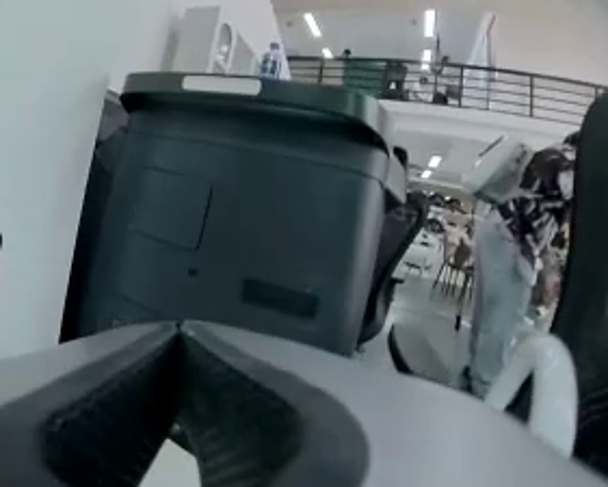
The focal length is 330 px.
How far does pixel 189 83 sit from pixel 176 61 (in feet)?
5.15

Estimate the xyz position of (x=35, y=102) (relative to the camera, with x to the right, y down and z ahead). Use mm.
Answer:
(-390, -199, 341)

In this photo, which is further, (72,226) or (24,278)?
(72,226)

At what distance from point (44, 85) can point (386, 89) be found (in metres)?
5.58

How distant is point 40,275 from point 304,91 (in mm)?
538

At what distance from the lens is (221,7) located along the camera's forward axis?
1.62 meters

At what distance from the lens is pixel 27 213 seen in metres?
0.39

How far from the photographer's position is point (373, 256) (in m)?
0.59

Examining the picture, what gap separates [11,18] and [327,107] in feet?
1.56

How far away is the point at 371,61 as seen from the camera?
16.560ft

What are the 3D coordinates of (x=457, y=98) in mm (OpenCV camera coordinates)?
(2521, -2086, 4953)

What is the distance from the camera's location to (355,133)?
1.658 ft

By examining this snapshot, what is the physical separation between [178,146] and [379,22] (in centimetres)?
585.1

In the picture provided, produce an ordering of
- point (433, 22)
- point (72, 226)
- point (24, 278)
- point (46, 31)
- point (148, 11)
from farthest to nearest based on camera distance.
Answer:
point (433, 22) → point (148, 11) → point (72, 226) → point (24, 278) → point (46, 31)

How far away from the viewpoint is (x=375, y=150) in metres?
0.53

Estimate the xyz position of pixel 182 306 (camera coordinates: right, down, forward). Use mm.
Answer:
(-197, 113, 539)

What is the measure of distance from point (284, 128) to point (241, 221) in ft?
0.53

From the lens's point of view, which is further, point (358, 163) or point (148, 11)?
point (148, 11)

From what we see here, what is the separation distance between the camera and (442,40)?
4.85 metres

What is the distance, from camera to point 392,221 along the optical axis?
1241mm

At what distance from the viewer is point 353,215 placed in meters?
0.53

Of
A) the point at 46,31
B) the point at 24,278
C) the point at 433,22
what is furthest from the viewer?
the point at 433,22

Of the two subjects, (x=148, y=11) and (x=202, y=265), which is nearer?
(x=202, y=265)
